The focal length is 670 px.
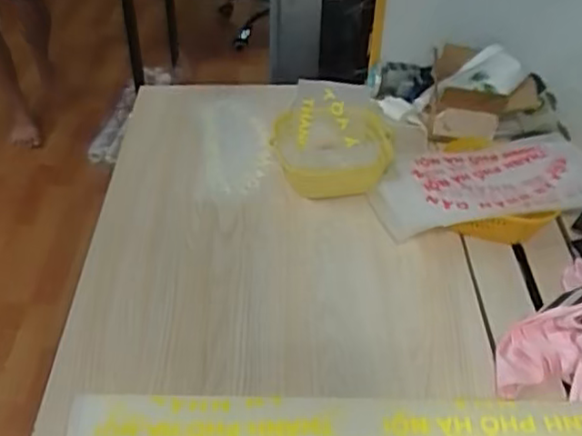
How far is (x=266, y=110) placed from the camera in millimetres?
1163

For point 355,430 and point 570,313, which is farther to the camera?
point 570,313

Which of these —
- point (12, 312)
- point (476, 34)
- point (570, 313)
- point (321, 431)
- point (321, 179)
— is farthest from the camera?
point (12, 312)

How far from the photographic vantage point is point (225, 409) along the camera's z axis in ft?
2.24

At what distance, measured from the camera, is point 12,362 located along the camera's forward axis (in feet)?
5.29

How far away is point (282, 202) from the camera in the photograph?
1.03 m

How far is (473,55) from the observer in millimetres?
1136

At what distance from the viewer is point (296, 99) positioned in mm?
1106

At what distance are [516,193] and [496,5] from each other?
1.532ft

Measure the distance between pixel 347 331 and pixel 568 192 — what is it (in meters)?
0.35

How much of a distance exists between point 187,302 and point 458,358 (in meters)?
0.34

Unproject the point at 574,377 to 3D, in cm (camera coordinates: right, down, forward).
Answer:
(30.8, 17.5, 74.8)

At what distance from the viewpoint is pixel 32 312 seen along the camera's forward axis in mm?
1770

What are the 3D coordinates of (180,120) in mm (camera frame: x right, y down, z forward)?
(-205, -180, 1237)

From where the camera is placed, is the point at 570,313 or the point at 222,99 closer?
the point at 570,313

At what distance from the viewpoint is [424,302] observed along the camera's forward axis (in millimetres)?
839

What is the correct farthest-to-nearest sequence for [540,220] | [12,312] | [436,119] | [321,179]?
[12,312], [436,119], [321,179], [540,220]

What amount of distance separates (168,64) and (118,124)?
18.65 inches

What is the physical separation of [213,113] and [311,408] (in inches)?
25.75

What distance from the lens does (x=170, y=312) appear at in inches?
33.82

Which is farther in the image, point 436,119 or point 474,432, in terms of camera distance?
point 436,119

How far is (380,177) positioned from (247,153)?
0.35 metres

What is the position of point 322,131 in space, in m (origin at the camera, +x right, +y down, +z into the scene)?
(0.048, -0.136, 1.067)
